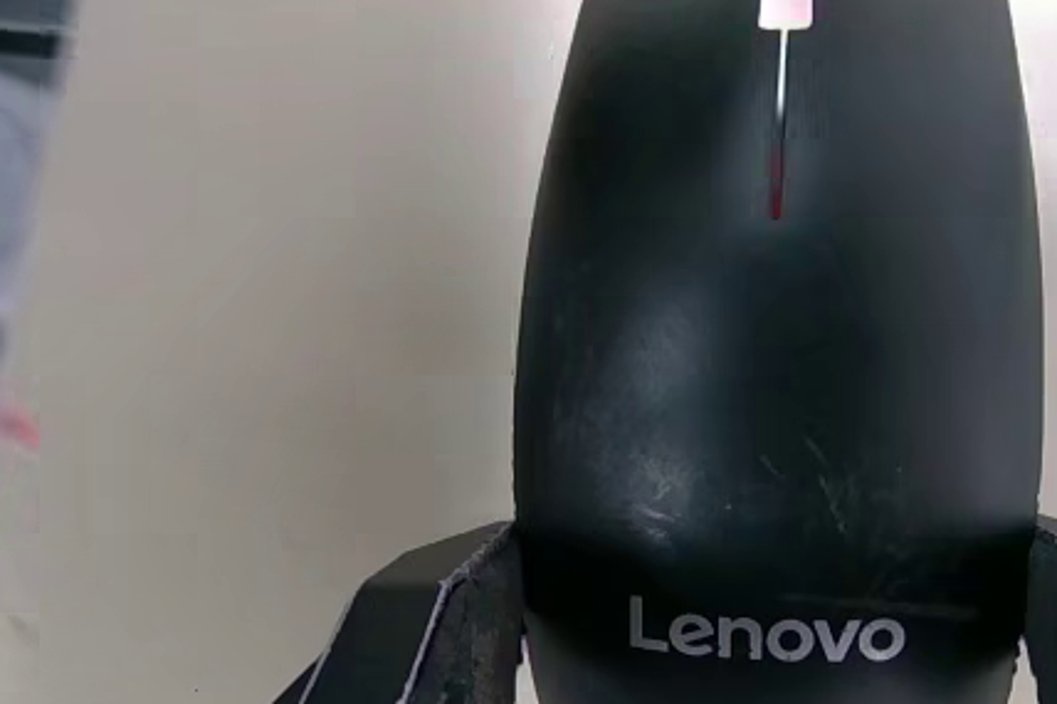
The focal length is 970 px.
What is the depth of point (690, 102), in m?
0.102
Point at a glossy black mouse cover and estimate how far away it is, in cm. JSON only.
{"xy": [779, 431], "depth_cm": 9.3}
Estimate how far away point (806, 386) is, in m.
0.093
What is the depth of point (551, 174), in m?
0.111
